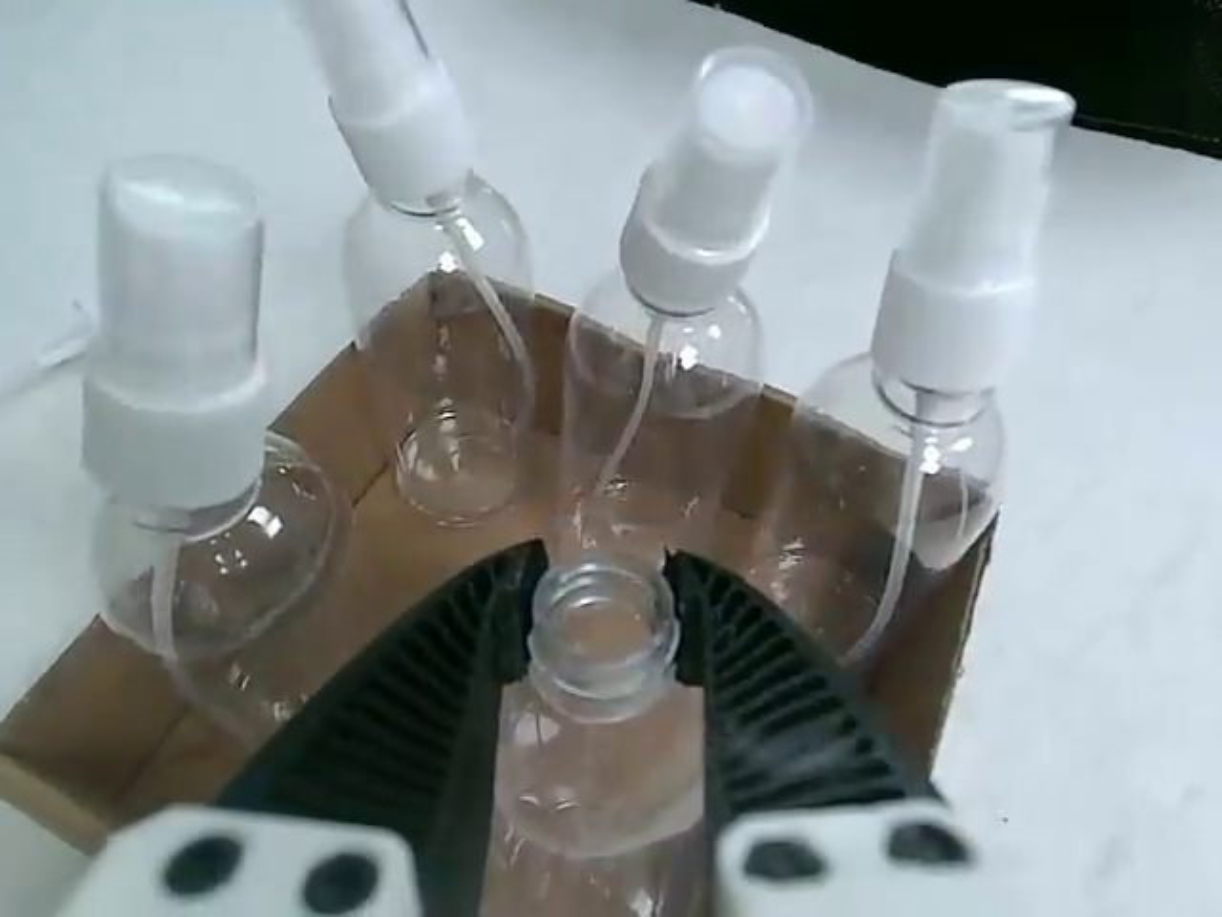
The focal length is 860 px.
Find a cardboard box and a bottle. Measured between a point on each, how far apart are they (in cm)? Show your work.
Cardboard box: at (104, 746), depth ≈ 18.8 cm
Bottle: at (440, 285), depth ≈ 17.8 cm
Gap across the image ≈ 12.3 cm
Depth gap = 18.8 − 17.8 = 1.0 cm
Total distance = √(gap across the image² + depth gap²) = √(12.3² + 1.0²) = 12.3 cm
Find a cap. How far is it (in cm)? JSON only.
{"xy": [172, 438], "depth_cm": 11.6}
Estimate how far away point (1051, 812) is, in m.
0.21
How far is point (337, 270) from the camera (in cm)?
30.5
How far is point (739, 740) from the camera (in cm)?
9.7
